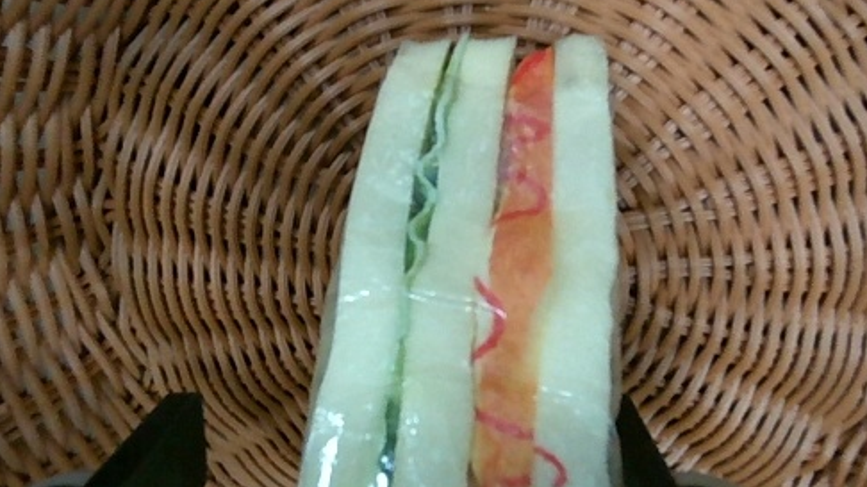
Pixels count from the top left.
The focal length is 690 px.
<question>Move the end effector until it points at the basket seen at x=148, y=104 — how far in each direction, sideways and vertical?
(A) right 7 cm, up 7 cm
(B) right 7 cm, down 7 cm
(C) left 7 cm, down 7 cm
(D) left 7 cm, up 7 cm</question>
<answer>(D) left 7 cm, up 7 cm</answer>
<question>By how much should the gripper move forward to bring its tips level with the basket seen at x=148, y=104?
(A) 3 cm
(B) 2 cm</question>
<answer>(A) 3 cm</answer>
